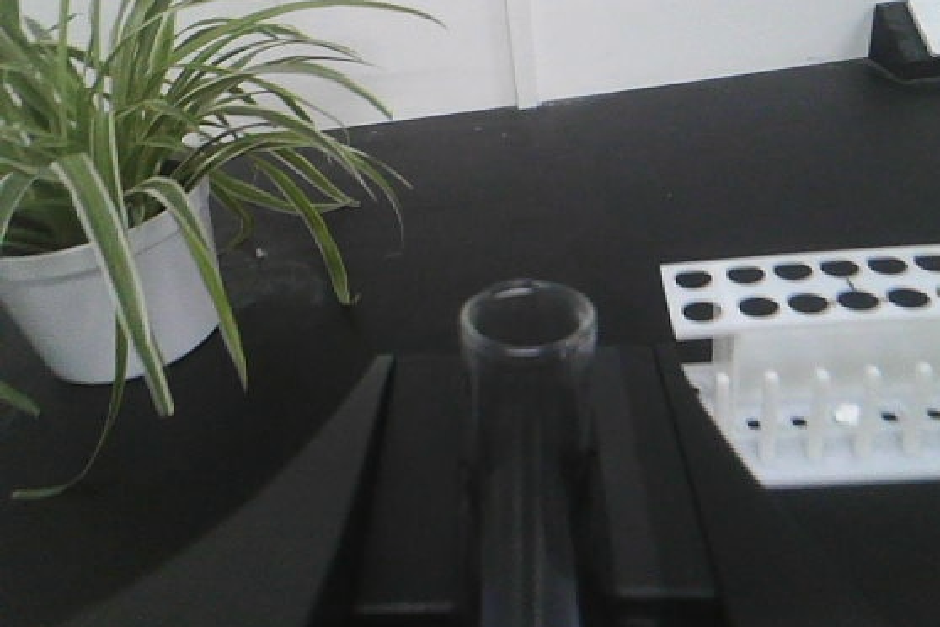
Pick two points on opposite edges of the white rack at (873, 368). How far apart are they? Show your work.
True size: about 13.7 cm
Endpoints: (867, 250), (879, 481)
Apparent size = sqrt((879 - 867)^2 + (481 - 250)^2) = 231 px
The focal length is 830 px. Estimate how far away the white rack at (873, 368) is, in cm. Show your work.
Depth = focal length * true size / apparent size = 830 * 13.7 / 231 = 49.2 cm
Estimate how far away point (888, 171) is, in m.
0.798
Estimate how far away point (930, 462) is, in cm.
49.1
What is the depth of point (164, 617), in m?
0.064
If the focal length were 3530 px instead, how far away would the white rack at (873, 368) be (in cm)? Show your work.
Depth = focal length * true size / apparent size = 3530 * 13.7 / 231 = 209.4 cm
